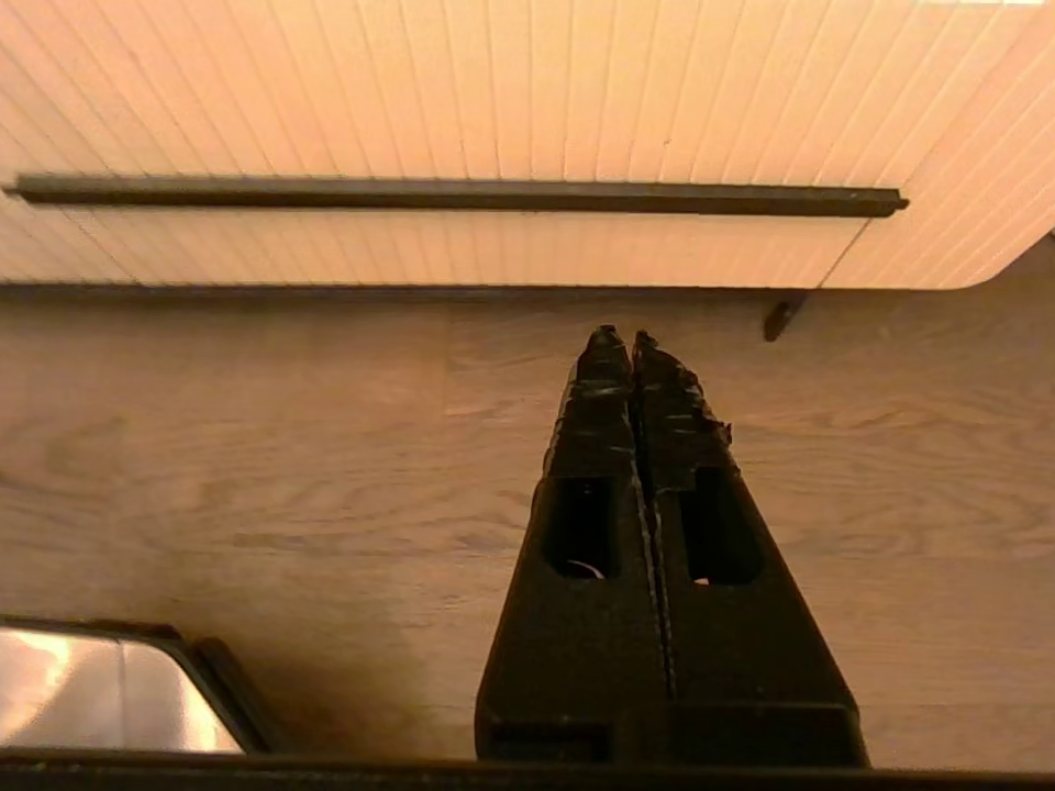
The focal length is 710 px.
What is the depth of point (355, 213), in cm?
50.0
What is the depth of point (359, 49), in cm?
36.6
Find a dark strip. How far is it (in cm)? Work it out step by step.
Pixel: (57, 190)
Endpoints: (4, 189), (907, 202)
Apparent size = sqrt((907 - 4)^2 + (202 - 189)^2) = 903 px
Physical size ≈ 59.8 cm
Distance = focal length * physical size / apparent size = 710 * 59.8 / 903 = 47.0 cm
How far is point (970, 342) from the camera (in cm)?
71.3
